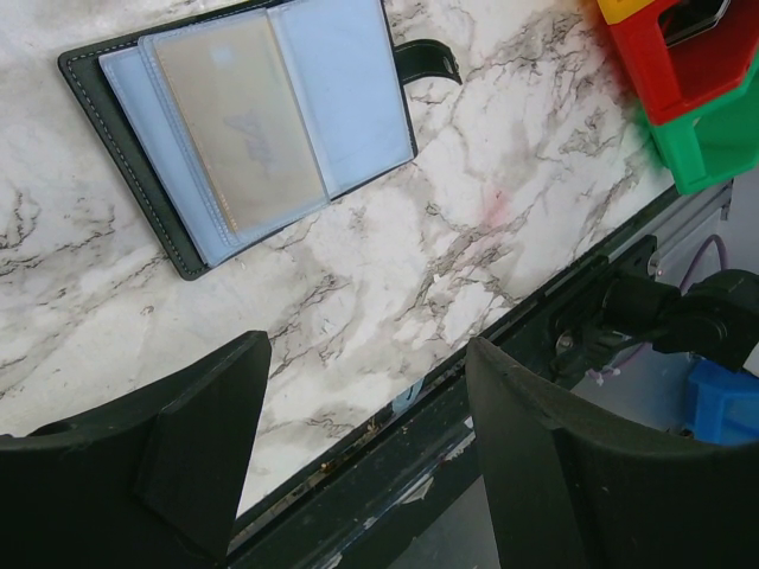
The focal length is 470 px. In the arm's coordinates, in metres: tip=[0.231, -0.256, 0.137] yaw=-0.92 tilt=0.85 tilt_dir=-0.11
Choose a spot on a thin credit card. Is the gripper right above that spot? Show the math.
Thin credit card: pixel (225, 71)
Where the gripper would land: (224, 272)
Gap right in the picture: about 0.004 m
Gap up in the picture: about 0.095 m
Picture right, in the arm's axes = (cos(yaw), sin(yaw)) = (cos(-0.92), sin(-0.92)) = (0.606, -0.796)
Picture up, in the arm's axes = (-sin(yaw), cos(yaw)) = (0.796, 0.606)
Move = gap right * picture right + gap up * picture up = 0.004 * (0.606, -0.796) + 0.095 * (0.796, 0.606) = (0.078, 0.054) m
New position = tip + move = (0.231, -0.256) + (0.078, 0.054) = (0.309, -0.202) m
Length of the move = sqrt(0.078^2 + 0.054^2) = 0.095 m
Lined up (within 0.02 m)? 0.095 >= 0.02, so no
